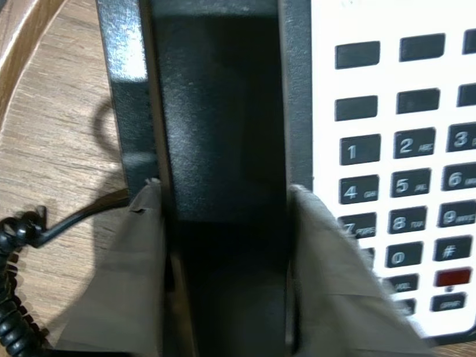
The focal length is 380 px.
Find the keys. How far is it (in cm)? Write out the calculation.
Pixel: (416, 145)
Endpoints: (395, 145), (434, 140)
Span in the image = √((434 − 395)² + (145 − 140)²) = 39 px
Actual span ≈ 1.6 cm
Depth = focal length × actual span / span in the image = 380 × 1.6 / 39 = 15.6 cm
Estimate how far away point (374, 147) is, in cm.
15.6
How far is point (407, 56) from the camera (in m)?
0.146
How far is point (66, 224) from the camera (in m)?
0.194
